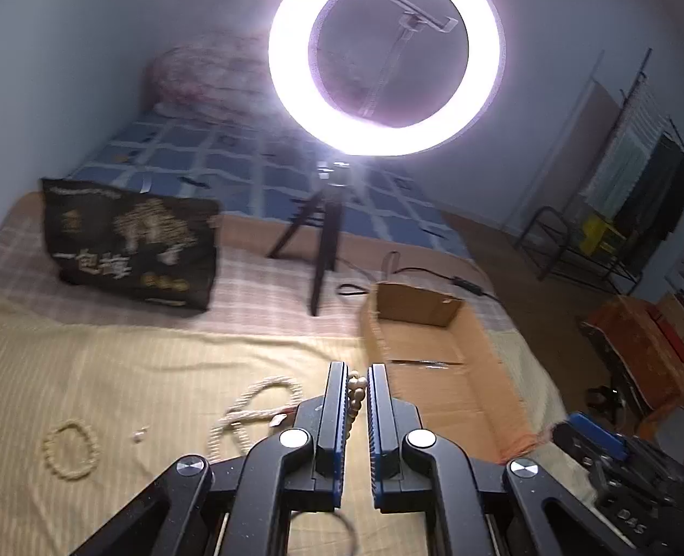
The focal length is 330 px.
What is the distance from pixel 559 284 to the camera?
1856 mm

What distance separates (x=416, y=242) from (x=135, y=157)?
2.357 feet

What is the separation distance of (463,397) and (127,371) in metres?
0.416

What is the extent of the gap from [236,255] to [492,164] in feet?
6.137

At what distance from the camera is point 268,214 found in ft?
2.108

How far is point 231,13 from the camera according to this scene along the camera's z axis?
3.262 feet

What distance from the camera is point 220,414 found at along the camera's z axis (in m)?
0.298

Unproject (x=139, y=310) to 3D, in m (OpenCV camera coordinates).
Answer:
(-0.246, 0.037, 0.352)

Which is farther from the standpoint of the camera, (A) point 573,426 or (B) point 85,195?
(B) point 85,195

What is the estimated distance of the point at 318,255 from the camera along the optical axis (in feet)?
1.462

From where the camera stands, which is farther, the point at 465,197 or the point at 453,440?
the point at 465,197

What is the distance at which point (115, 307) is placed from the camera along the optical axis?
339 mm

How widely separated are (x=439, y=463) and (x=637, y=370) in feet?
5.955

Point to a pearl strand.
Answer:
[355,401]

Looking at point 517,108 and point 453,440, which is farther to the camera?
point 517,108

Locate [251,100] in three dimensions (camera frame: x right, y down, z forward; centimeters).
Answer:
(-29.8, -58.0, 95.8)

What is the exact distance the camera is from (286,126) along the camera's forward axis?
1.049 m

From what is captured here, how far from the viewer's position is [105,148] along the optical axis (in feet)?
2.175
